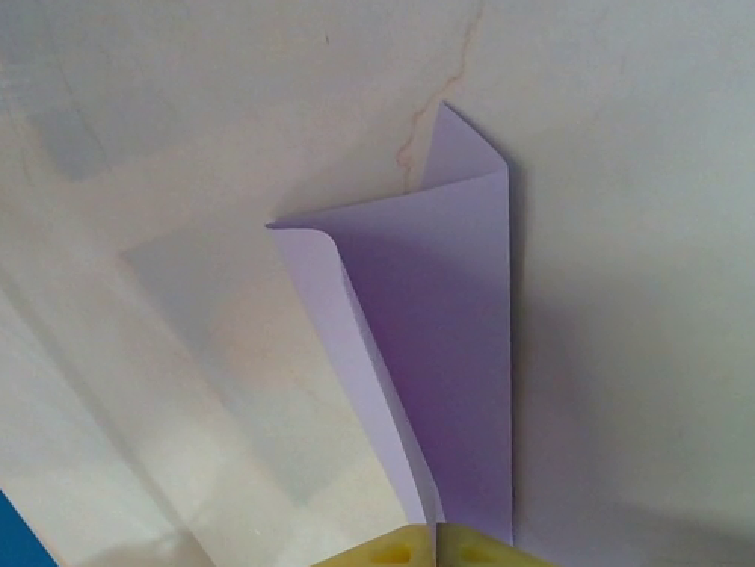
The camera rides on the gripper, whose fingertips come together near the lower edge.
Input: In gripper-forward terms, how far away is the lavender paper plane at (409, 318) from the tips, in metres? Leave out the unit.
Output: 0.043
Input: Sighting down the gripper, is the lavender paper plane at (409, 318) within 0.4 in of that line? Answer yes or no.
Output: no
